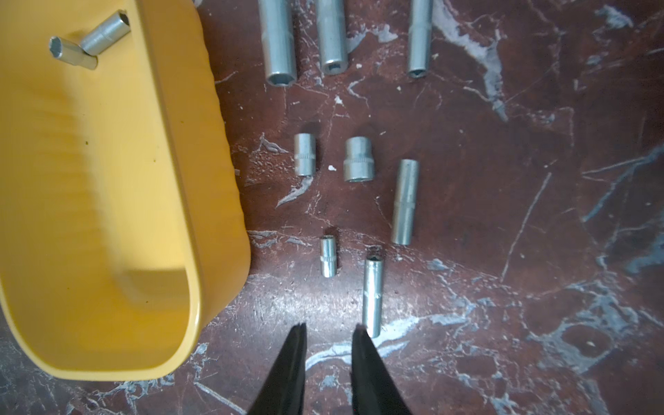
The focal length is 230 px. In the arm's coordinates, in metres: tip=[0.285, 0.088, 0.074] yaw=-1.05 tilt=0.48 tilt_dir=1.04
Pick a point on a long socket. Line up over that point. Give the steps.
Long socket: pixel (372, 294)
Where the gripper would land: (352, 279)
Offset right in the picture ≈ 0.015 m
Offset up in the picture ≈ -0.005 m
Picture right, in the arm's axes = (cos(yaw), sin(yaw)) = (cos(-1.05), sin(-1.05)) = (0.498, -0.867)
Picture up, in the arm's axes = (-sin(yaw), cos(yaw)) = (0.867, 0.498)
Move = offset right × picture right + offset up × picture up = 0.015 × (0.498, -0.867) + (-0.005) × (0.867, 0.498) = (0.003, -0.015) m
Goal = tip + move = (0.285, 0.088) + (0.003, -0.015) = (0.288, 0.073) m
Length of the move = √(0.003² + (-0.015)²) = 0.015 m
Lined up to begin with (within 0.02 m)? 0.015 < 0.02, so yes
